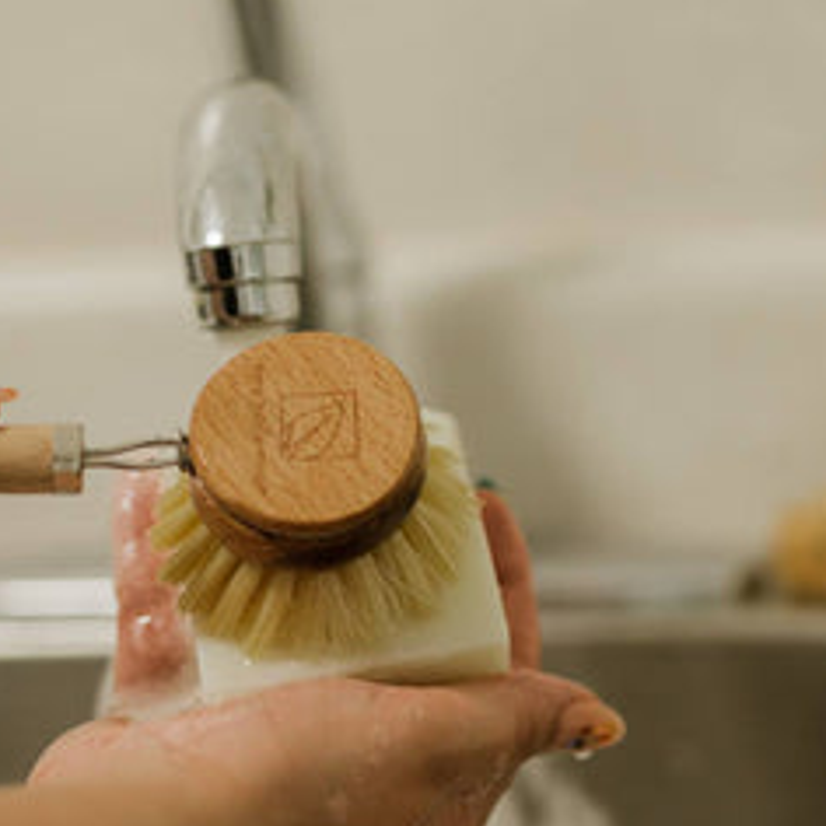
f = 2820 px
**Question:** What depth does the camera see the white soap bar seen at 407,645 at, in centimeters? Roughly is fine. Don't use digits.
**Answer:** Sixty-five centimetres

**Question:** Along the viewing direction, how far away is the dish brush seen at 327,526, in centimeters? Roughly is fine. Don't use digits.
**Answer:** Sixty-one centimetres

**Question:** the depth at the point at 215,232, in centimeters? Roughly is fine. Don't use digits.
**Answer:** Sixty-six centimetres

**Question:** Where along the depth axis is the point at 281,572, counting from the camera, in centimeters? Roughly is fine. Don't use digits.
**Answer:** Sixty-three centimetres

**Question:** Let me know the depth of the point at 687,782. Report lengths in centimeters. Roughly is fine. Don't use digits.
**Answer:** Ninety-three centimetres

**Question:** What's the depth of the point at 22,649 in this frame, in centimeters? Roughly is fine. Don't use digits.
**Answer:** Sixty-seven centimetres

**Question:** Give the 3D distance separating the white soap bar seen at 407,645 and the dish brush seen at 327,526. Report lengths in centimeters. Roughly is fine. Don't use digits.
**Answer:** Five centimetres

